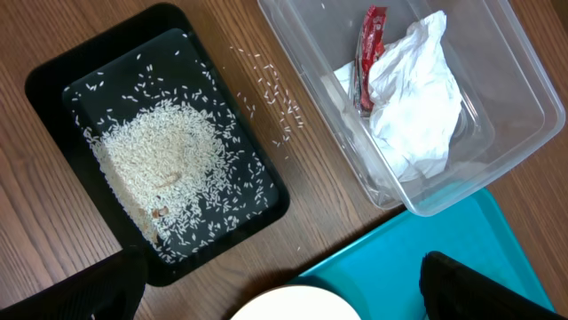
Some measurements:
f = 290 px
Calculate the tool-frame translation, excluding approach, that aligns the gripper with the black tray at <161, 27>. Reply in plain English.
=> Shift 145 mm to the left and 65 mm up.
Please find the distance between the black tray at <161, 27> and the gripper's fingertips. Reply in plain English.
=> Approximately 337 mm.
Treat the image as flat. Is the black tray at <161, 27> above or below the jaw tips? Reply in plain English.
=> In the image, the black tray at <161, 27> is above the jaw tips.
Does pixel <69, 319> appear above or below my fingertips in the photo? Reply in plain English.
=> In the photo, pixel <69, 319> is below the fingertips.
